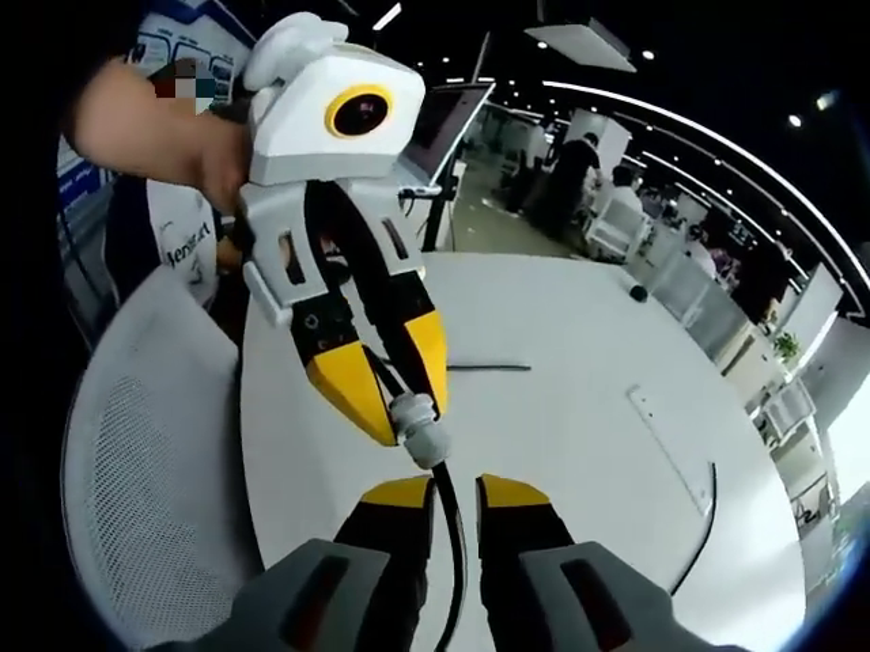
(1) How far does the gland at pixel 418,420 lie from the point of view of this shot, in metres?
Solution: 0.111 m
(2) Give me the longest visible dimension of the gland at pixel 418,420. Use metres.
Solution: 0.032 m
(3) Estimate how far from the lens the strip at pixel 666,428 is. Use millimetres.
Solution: 392 mm
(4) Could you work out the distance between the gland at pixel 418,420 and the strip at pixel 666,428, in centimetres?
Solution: 51.6 cm
